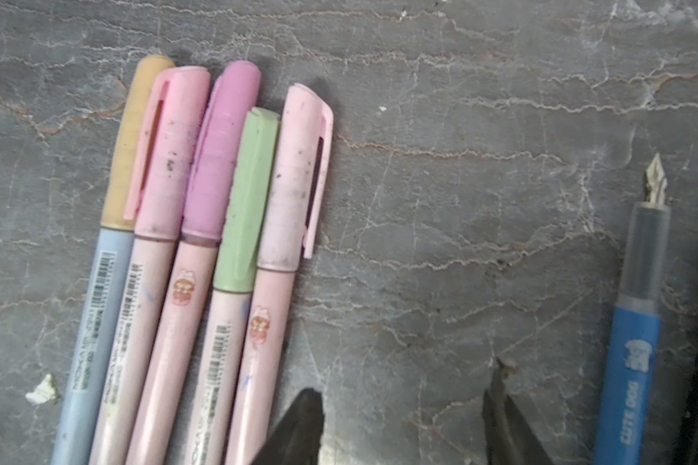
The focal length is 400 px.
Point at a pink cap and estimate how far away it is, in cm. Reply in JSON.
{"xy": [238, 84], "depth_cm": 13.8}
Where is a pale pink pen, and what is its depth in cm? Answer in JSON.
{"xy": [179, 94], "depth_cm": 13.7}
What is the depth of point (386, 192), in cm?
13.8
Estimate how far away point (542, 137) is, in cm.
13.5
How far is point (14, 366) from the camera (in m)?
0.142
